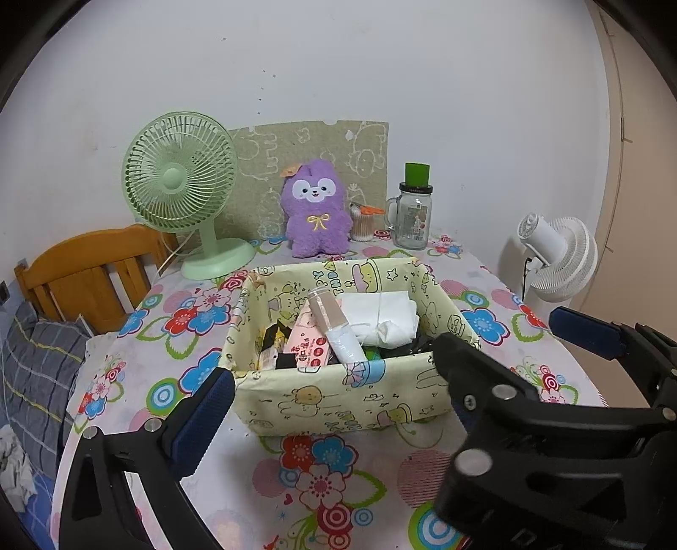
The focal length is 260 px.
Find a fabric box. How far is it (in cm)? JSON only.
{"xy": [372, 394], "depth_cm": 18.1}
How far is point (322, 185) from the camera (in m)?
0.508
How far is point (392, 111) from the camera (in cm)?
50.1
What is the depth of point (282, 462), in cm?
19.2
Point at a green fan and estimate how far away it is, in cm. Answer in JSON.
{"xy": [180, 169], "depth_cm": 31.0}
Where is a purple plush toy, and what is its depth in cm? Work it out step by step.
Location: (313, 195)
Edge pixels: (287, 213), (344, 204)
Size in pixels = √((344 - 287)² + (213 - 204)²) = 58 px
Actual size ≈ 12.0 cm
Distance from the camera = focal length · actual size / size in pixels = 260 · 12.0 / 58 = 53.8 cm
